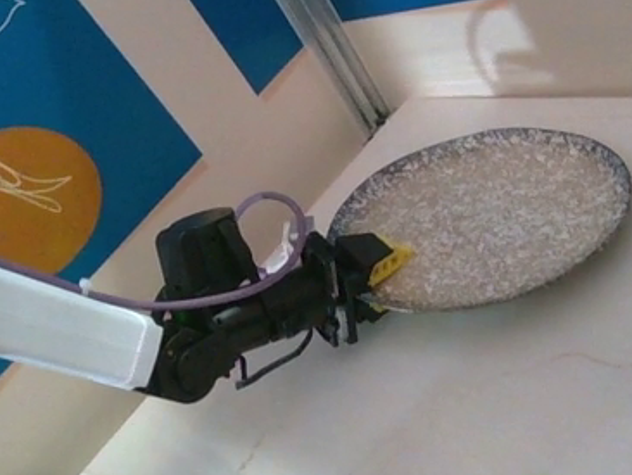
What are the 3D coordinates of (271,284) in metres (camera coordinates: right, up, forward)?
(-0.038, -0.040, 0.570)

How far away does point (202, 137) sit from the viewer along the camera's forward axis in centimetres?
82.5

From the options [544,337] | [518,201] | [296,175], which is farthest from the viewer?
[296,175]

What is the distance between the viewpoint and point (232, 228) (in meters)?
0.55

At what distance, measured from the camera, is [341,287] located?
58.6 cm

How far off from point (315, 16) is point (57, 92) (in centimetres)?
34.5

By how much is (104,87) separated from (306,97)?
28.3 cm

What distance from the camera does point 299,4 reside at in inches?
34.16

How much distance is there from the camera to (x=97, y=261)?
0.76 m

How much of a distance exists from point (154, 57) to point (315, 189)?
0.948 ft

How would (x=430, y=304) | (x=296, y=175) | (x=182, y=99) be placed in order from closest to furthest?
(x=430, y=304) → (x=182, y=99) → (x=296, y=175)

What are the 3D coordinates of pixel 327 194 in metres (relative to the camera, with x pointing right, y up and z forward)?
(0.012, 0.054, 0.866)

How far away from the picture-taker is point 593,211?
584mm

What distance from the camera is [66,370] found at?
44.3 cm

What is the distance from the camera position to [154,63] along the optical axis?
2.535 ft

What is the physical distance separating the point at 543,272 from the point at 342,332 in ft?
0.57

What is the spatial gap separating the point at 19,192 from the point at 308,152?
15.33 inches

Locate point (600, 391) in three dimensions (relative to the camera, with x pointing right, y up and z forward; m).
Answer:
(0.198, -0.108, 0.488)

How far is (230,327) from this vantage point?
538 mm

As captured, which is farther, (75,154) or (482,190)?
(75,154)

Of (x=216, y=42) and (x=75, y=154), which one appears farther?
(x=216, y=42)

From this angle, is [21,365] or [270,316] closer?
[270,316]

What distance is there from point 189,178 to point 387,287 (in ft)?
1.05
